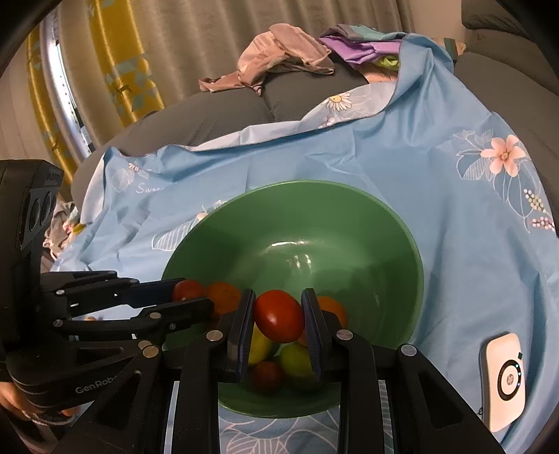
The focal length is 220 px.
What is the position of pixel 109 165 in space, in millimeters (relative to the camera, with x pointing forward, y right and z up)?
(463, -502, 220)

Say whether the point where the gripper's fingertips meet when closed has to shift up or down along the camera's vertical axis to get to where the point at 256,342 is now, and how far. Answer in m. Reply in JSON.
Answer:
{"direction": "down", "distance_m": 0.046}

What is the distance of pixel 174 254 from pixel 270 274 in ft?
0.338

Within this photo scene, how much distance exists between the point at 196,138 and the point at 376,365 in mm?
574

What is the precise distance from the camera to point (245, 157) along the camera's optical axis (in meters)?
0.487

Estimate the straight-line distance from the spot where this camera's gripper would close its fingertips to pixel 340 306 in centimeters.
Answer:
5.7

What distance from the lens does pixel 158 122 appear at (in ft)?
1.551

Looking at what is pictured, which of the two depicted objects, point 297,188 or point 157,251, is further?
point 157,251

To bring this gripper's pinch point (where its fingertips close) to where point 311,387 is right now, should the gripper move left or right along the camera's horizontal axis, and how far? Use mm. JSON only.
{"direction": "right", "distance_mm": 22}

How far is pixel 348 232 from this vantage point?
20.9cm

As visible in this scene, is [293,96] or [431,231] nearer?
[431,231]

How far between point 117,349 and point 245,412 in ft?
0.230

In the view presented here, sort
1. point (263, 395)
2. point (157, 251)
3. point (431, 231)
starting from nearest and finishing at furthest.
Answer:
point (263, 395) → point (431, 231) → point (157, 251)

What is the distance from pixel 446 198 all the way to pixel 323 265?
0.226 m

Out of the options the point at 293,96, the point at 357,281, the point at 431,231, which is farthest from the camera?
the point at 293,96

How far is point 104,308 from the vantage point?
112 millimetres

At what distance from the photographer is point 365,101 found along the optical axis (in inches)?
15.02

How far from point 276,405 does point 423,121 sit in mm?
573

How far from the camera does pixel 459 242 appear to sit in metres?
0.188

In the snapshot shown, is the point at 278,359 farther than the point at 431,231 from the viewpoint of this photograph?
No

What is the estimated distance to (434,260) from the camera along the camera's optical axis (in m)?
0.193

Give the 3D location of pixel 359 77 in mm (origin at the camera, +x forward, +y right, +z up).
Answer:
(421, 216, 433)

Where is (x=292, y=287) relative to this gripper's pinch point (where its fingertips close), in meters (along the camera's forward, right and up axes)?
(0.088, 0.013, -0.013)

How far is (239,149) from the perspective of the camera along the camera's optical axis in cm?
49.4

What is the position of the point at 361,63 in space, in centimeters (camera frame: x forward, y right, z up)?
(38.0, 21.2, 45.0)

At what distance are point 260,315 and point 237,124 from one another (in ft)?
1.664

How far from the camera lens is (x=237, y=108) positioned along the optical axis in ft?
1.535
